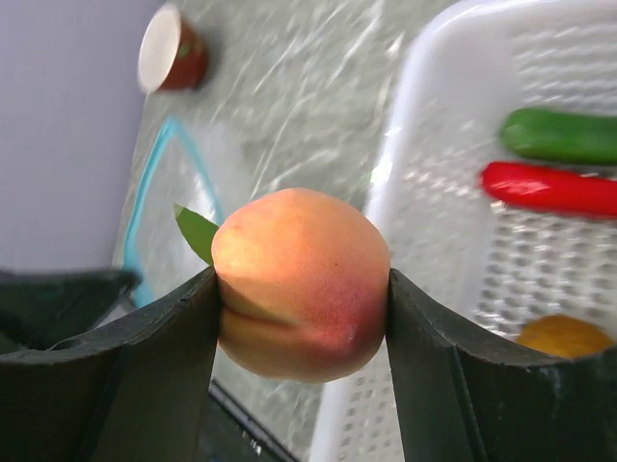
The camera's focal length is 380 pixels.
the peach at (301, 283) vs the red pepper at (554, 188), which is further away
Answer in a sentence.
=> That would be the red pepper.
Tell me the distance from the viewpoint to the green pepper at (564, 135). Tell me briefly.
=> 219 mm, roughly.
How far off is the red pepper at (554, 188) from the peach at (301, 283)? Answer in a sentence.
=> I get 187 mm.
